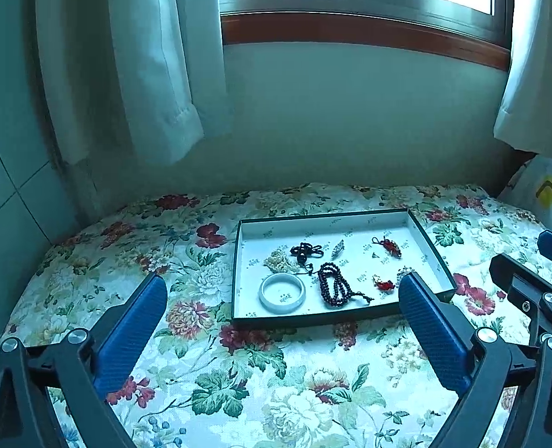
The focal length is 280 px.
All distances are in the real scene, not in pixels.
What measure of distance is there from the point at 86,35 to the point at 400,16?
30.29 inches

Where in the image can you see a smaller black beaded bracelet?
(305, 251)

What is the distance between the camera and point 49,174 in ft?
1.875

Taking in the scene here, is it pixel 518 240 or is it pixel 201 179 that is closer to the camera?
pixel 518 240

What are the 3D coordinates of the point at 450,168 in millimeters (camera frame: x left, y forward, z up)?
(-528, 725, 156)

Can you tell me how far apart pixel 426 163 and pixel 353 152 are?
0.232 metres

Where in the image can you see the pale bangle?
(282, 292)

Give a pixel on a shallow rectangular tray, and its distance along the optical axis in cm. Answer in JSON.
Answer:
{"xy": [405, 232], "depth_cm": 50.9}

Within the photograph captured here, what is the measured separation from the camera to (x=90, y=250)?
19.69 inches

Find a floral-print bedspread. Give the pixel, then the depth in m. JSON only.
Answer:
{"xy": [265, 397], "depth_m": 0.293}

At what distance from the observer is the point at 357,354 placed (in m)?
0.330

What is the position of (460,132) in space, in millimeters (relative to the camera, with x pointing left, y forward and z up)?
(-536, 657, 252)

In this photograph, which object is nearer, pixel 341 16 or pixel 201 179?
pixel 341 16

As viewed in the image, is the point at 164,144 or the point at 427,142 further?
the point at 427,142

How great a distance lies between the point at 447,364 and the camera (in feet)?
0.249

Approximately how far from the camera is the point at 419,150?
69.0 centimetres

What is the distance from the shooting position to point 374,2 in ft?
1.745

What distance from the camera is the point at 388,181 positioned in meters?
0.743

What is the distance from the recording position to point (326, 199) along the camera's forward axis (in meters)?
0.616

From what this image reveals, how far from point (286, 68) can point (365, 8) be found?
28.8 centimetres

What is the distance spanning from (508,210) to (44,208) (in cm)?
120.2
